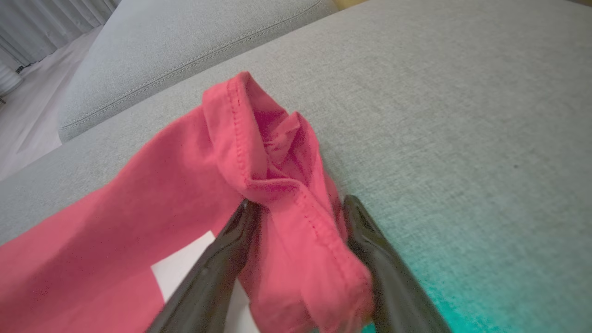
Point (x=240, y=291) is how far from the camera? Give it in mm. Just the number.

82

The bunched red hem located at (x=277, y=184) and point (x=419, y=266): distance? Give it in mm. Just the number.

61

